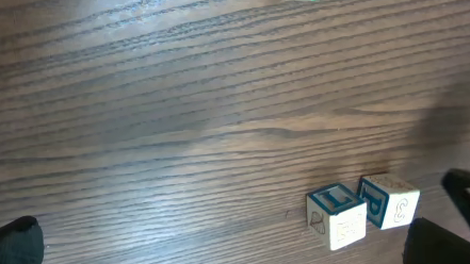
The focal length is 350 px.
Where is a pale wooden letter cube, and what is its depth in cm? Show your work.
Pixel: (337, 209)
Opposite edges: (325, 186), (349, 243)
Apparent size = sqrt((349 - 325)^2 + (243 - 186)^2) = 62 px
Actual size ≈ 4.2 cm
Distance from the camera = focal length * actual size / apparent size = 350 * 4.2 / 62 = 23.7 cm
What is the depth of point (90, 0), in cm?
16.7
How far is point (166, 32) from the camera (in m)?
0.184
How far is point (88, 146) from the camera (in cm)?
18.8
